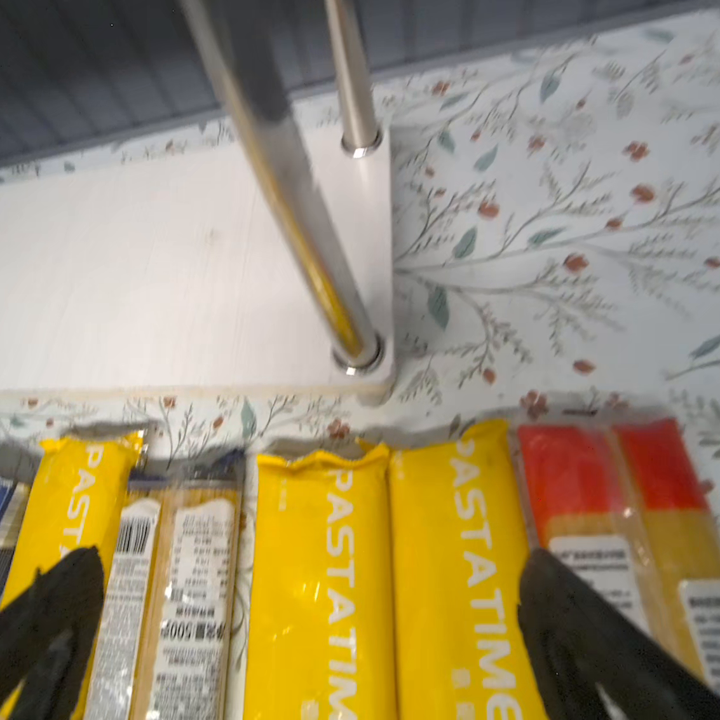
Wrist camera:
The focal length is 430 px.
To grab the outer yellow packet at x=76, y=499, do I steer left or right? Easy: left.
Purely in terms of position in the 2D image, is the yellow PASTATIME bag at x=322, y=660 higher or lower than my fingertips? In the 2D image, the yellow PASTATIME bag at x=322, y=660 appears lower than the fingertips.
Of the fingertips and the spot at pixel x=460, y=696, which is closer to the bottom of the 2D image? The spot at pixel x=460, y=696 is nearer the bottom of the 2D image than the fingertips.
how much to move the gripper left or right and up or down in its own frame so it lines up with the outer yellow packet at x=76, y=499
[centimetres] Move the gripper 15.7 cm left and 14.1 cm down.
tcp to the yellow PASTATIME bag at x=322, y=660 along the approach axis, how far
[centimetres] 6.7 cm ahead.
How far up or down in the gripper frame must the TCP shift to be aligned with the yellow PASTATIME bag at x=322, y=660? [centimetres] Move 16.2 cm down.
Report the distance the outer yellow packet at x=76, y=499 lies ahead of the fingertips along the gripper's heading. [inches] That'd be 6.0 in.
